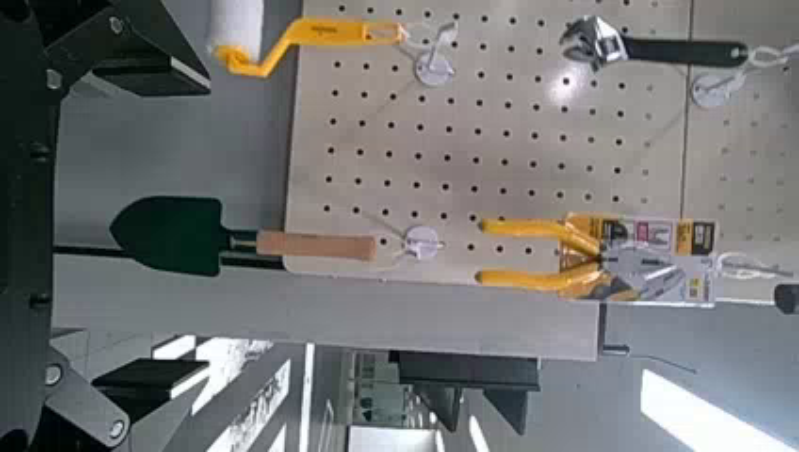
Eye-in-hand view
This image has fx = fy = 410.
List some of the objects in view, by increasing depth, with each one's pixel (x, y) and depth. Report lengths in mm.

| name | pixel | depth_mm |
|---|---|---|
| yellow paint roller | [234, 38] | 314 |
| yellow handled pliers | [649, 274] | 325 |
| white round security tag | [423, 242] | 401 |
| white pegboard | [521, 129] | 409 |
| white pegboard | [741, 155] | 413 |

